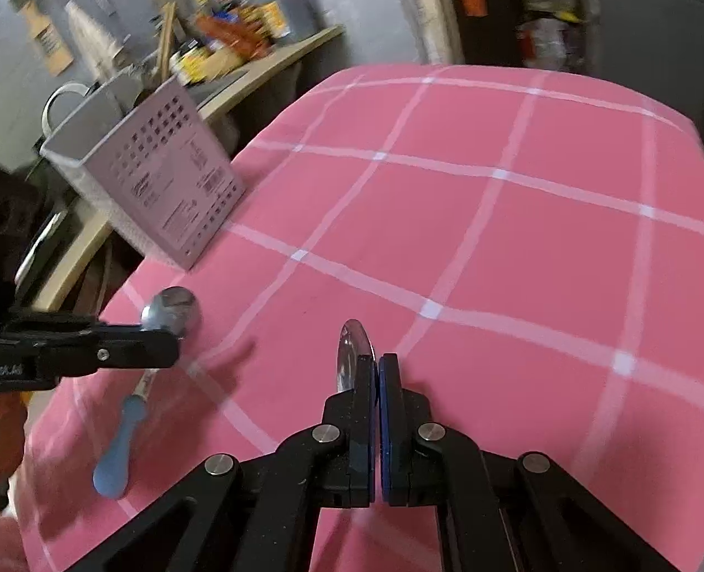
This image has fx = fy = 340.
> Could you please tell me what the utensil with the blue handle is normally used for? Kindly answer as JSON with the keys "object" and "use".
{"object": "spoon", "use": "scooping, stirring or eating food"}
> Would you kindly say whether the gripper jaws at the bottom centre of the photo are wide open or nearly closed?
Nearly closed.
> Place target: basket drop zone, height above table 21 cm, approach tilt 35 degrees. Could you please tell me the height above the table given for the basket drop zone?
The height given for the basket drop zone is 21 cm above the table.
> I'd like to know which is nearer the camera: point <604, 176> or the spot near <233, 43>.
Point <604, 176>, it seems.
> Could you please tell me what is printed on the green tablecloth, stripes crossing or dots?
Crossing stripes, but the cloth is pink.
> Report the point-to-point distance between the spot near <233, 43> and point <599, 252>. Measure in inches.
Roughly 32.0 inches.
